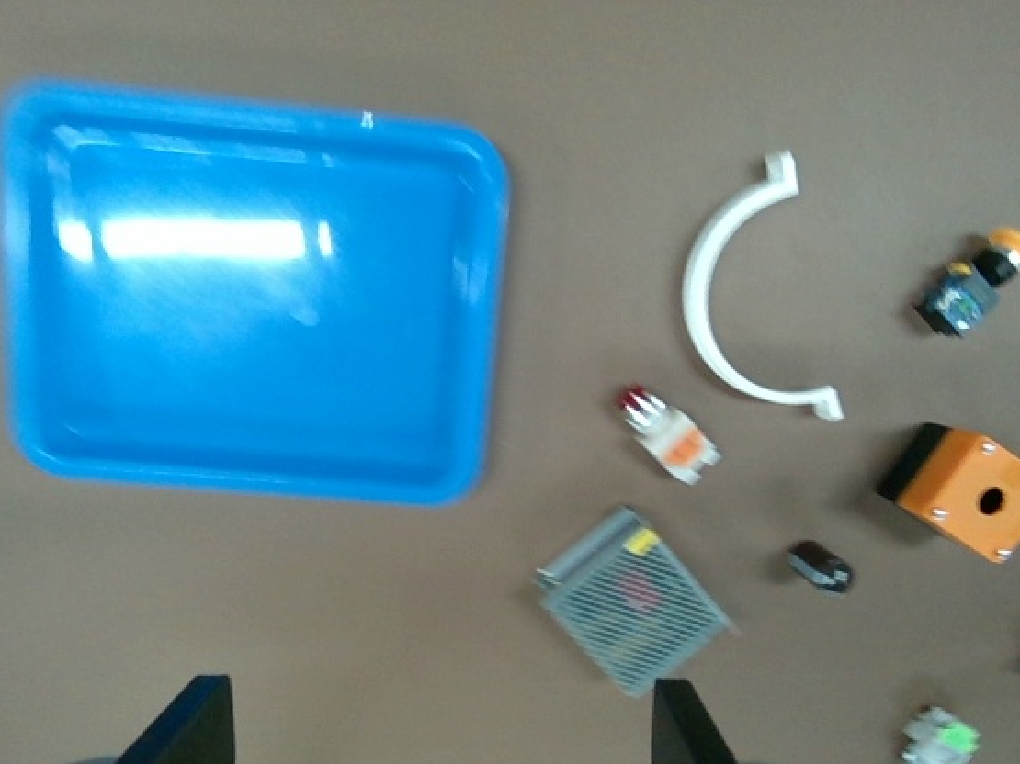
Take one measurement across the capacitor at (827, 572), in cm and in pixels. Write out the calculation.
True size ≈ 5.2 cm
Endpoints: (791, 548), (849, 586)
Size in the image = sqrt((849 - 791)^2 + (586 - 548)^2) = 69 px
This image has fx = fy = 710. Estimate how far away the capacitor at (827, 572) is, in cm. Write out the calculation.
Depth = focal length * true size / size in the image = 710 * 5.2 / 69 = 53.5 cm
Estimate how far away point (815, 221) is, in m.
0.528
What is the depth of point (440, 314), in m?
0.527
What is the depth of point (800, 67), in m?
0.505
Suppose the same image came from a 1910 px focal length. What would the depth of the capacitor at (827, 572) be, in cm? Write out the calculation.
Depth = focal length * true size / size in the image = 1910 * 5.2 / 69 = 143.9 cm
